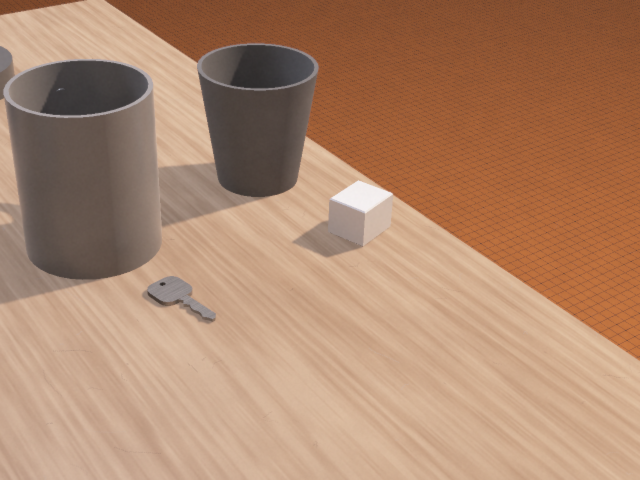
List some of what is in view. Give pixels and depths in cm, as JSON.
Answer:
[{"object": "cup", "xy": [257, 118], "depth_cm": 69.8}, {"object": "key", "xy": [176, 294], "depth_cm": 62.9}]

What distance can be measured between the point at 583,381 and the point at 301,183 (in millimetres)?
279

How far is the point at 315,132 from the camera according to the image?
9.756 ft

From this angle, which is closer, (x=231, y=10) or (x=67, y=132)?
(x=67, y=132)

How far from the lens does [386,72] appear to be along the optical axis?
338.0 centimetres

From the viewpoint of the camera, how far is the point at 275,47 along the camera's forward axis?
2.473ft

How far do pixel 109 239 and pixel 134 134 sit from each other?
7.1 cm

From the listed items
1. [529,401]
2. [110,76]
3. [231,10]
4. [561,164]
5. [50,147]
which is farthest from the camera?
[231,10]

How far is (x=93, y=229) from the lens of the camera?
0.626m

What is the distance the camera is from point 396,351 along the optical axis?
1.947 feet

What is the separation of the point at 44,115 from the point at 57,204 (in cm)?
5.9

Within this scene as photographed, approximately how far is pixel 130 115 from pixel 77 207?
0.219 feet

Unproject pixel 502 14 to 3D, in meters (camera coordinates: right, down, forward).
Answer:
(0.712, -0.880, 3.913)

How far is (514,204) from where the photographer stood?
264.9cm

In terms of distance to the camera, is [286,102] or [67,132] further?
[286,102]

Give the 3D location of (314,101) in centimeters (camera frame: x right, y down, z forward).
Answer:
(-1.7, -43.6, 316.1)

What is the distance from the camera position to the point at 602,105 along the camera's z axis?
3.210 metres

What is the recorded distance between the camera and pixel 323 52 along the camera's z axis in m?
3.513
